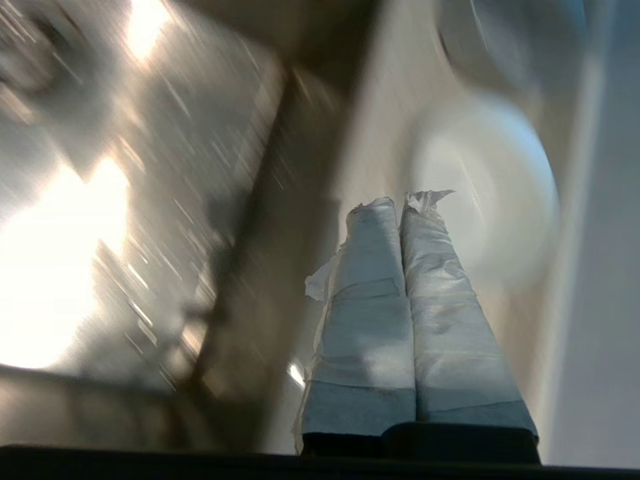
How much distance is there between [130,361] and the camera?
0.421 meters

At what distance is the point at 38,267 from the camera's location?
0.403 m

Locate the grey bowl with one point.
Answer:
(500, 39)

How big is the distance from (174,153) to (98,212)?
0.307ft

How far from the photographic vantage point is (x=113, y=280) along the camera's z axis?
425 mm

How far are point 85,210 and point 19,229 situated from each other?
5.4cm

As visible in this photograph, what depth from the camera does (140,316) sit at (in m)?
0.429

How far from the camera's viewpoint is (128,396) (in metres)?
0.416

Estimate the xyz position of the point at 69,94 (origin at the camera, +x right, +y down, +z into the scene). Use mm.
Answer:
(-238, -139, 428)

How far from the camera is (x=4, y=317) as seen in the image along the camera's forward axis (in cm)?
39.0

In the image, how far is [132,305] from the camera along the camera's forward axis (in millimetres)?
428

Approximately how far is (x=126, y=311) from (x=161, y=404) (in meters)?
0.096

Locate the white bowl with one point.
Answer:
(492,193)

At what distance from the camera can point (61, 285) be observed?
408 mm

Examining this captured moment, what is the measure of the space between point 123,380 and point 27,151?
0.749ft

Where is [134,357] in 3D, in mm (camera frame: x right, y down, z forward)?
(-176, 113, 423)
